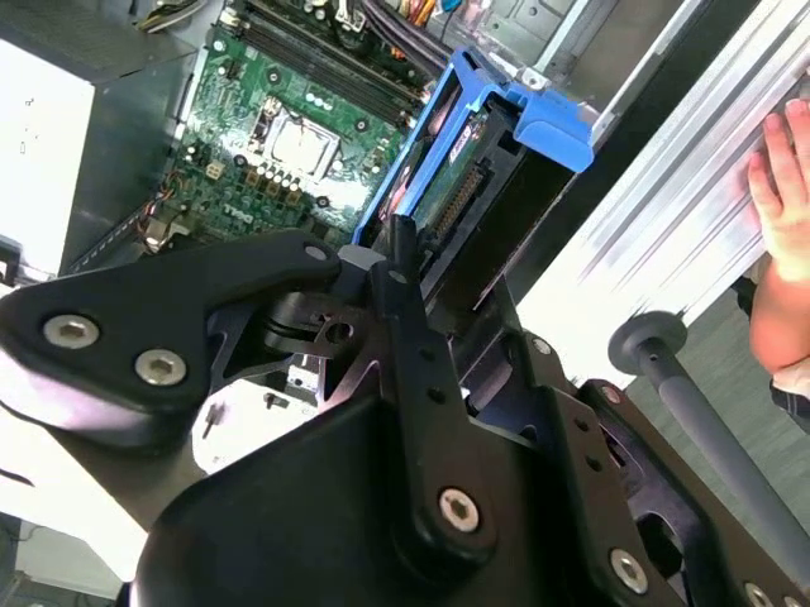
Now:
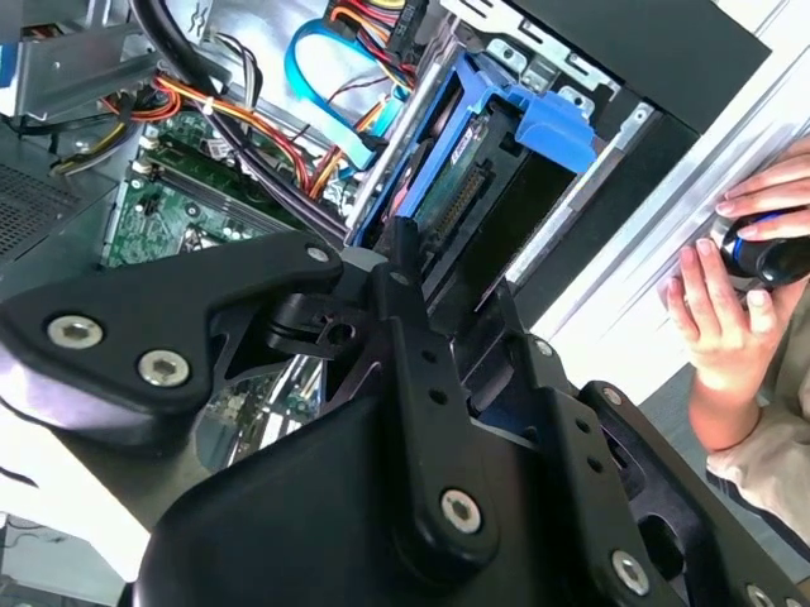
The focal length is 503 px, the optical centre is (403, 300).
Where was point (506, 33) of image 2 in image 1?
out of view
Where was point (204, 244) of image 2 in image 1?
[283, 117]
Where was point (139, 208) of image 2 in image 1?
[222, 70]
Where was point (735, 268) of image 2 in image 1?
out of view
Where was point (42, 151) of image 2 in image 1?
[122, 11]
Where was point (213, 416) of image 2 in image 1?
hidden
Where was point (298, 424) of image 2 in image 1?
hidden
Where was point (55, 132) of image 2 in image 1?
out of view
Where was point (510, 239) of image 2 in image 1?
moved
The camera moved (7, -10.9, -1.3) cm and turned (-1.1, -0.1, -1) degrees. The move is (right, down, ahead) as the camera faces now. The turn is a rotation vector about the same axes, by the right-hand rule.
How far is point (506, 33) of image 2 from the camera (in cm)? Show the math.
In image 1: out of view, so can't triangulate
Estimated depth ≈ 18.6 cm
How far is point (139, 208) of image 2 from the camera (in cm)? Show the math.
In image 1: (222, 70)
Lens distortion: small
Without the rotation = (222, 70) rotated by (1.1, 0.1, 1) degrees = (226, 55)
Disparity in y = 55 - 208 = -153 px
Pixels from centre = 55 - 300 = -245 px
Depth = (focal length * move down - pixels from centre * move ahead) / disparity = (503 * (-10.9) - (-245) * (-1.3)) / (-153) = (-5482.7 - 318.5) / (-153) = -5801.2 / (-153) = 37.9 cm
